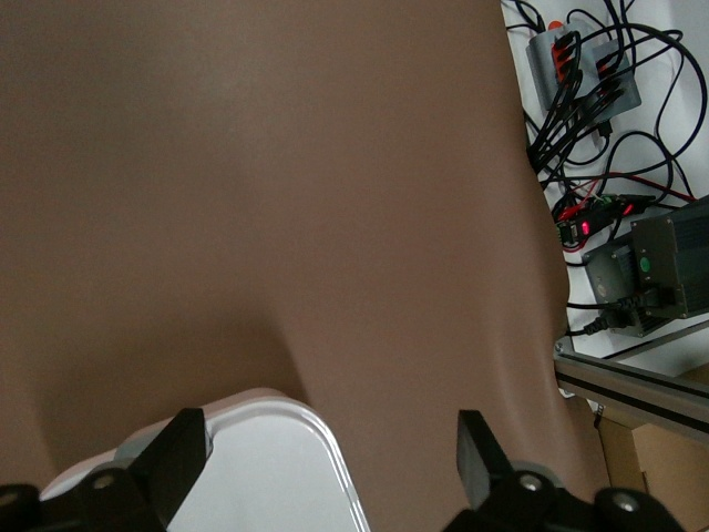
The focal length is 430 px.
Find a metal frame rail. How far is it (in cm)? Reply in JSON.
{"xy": [632, 382], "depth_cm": 43.8}
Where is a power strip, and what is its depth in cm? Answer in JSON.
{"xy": [585, 61], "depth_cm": 54.2}
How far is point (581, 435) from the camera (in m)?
0.570
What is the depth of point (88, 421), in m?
0.432
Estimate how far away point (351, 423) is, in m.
0.498
